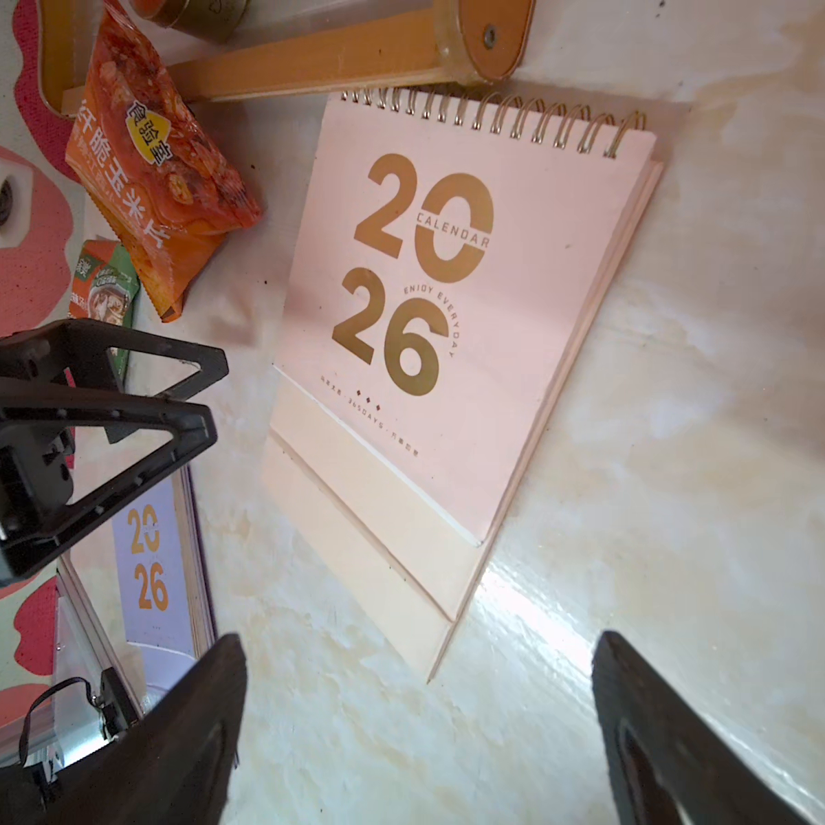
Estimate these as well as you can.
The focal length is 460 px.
What tool-frame translation puts the tip on the orange snack packet near column 161, row 181? Answer in centimetres. Don't use digits.
Left fifteen centimetres, up seven centimetres and forward twenty-two centimetres

How far off are the gripper fingertips from the green packet near column 106, row 282? Answer in centimetres. Don't use digits.
Forty-five centimetres

